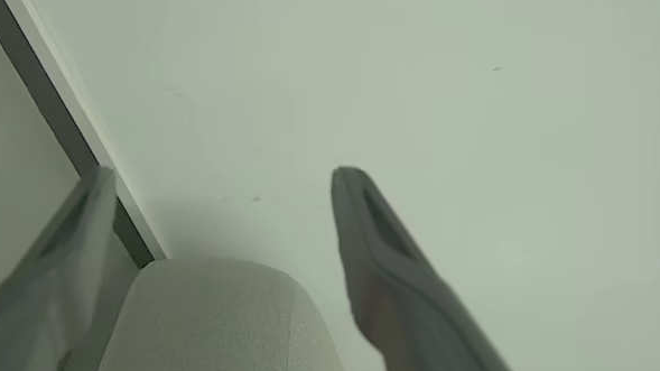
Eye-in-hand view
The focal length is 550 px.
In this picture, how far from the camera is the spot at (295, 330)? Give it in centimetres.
~70.1 cm

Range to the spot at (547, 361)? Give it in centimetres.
~102.3 cm

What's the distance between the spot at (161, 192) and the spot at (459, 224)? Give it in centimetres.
~42.5 cm

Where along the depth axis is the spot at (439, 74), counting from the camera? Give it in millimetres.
~665 mm

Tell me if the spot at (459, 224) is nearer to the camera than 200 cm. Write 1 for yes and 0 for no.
1

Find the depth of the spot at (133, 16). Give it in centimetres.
~58.5 cm

